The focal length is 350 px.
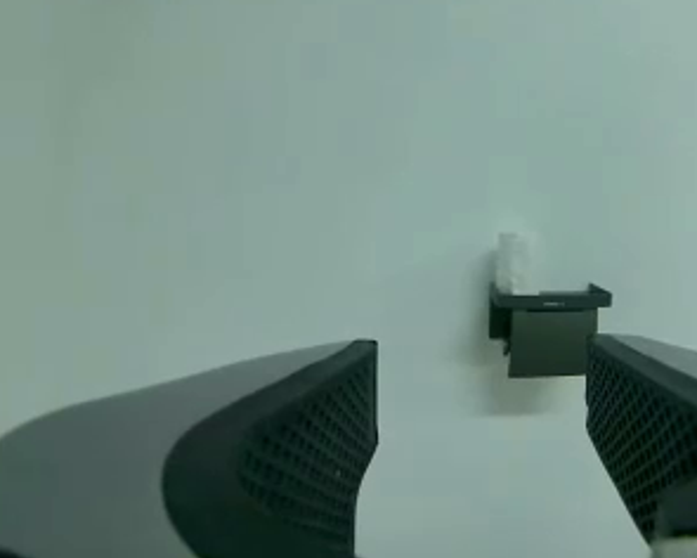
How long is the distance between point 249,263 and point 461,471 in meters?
0.54

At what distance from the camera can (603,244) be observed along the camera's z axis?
522mm

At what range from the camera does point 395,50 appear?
22.72 inches

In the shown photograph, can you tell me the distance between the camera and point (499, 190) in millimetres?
561

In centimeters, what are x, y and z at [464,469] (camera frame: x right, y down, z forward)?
(18.8, 36.8, 66.2)

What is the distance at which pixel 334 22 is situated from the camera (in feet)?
1.98

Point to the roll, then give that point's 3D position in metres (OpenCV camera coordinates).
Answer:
(513, 261), at (0.241, -0.017, 0.502)

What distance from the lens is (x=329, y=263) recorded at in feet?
2.18

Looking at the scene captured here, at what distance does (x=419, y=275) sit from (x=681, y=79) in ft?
2.19

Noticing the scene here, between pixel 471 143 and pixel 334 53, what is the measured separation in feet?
1.06

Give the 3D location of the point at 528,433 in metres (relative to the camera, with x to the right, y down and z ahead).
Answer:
(0.300, 0.304, 0.617)

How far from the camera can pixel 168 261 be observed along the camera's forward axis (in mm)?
757

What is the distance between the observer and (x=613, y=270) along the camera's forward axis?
20.67 inches

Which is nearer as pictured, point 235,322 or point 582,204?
point 582,204

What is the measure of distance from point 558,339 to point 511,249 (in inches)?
6.11

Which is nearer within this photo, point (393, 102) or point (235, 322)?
point (393, 102)

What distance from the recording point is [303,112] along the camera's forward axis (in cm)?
64.2

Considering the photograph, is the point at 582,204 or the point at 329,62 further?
the point at 329,62
